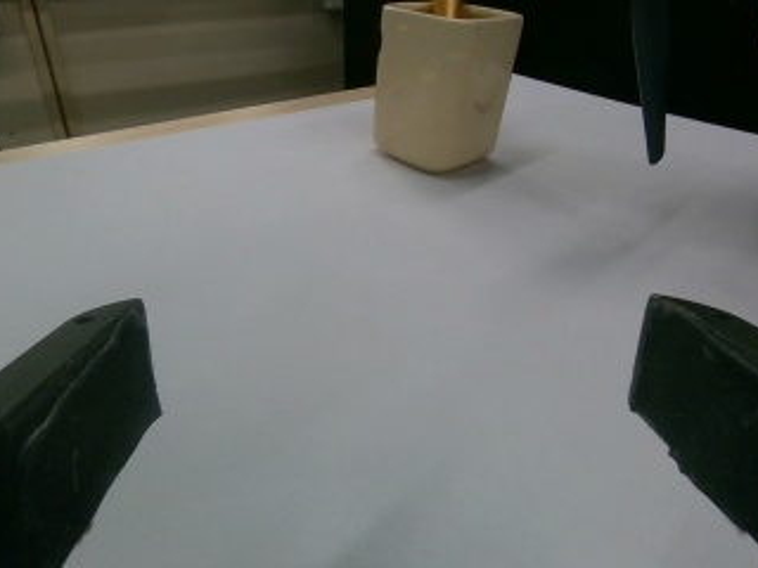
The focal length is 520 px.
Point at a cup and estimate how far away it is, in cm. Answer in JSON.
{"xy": [444, 91], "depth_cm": 35.5}
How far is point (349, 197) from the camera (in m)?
0.36
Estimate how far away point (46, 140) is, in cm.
136.5
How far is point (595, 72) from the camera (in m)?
0.87
